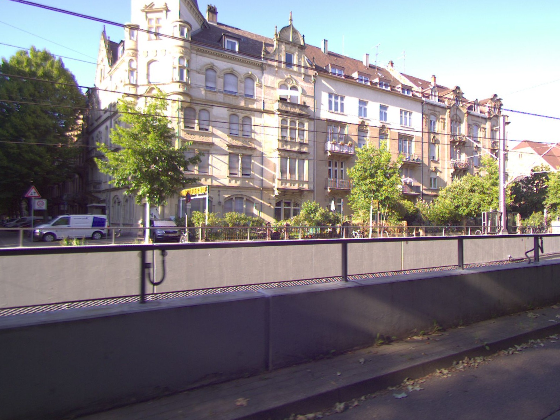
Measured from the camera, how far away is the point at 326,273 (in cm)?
1292

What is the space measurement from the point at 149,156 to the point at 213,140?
12.8m

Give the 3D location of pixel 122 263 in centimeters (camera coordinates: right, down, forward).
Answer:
(-432, 142, 981)

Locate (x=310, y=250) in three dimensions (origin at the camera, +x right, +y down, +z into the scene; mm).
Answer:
(1138, 1430, 12609)

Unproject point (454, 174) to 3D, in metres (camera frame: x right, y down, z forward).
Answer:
(23.91, -4.74, 45.69)

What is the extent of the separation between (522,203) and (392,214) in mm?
43218

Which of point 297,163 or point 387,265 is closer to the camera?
point 387,265

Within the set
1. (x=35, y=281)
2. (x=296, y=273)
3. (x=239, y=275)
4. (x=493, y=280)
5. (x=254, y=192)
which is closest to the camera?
(x=493, y=280)

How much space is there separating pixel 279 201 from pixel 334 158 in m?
7.81

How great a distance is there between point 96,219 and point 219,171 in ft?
33.4

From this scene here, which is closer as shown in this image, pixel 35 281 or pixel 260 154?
pixel 35 281

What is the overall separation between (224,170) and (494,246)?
21.6 meters

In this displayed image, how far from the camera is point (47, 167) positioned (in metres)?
35.2

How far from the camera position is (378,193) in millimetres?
24896

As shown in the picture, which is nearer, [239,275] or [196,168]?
[239,275]

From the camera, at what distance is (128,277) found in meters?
9.90

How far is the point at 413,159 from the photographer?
4057 centimetres

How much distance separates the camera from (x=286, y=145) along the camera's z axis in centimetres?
3273

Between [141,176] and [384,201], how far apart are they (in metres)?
22.3

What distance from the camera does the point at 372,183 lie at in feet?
81.9

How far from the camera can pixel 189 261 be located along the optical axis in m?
10.6

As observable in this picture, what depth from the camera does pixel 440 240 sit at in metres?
15.9

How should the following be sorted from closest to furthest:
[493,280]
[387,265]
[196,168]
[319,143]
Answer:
[493,280] < [387,265] < [196,168] < [319,143]
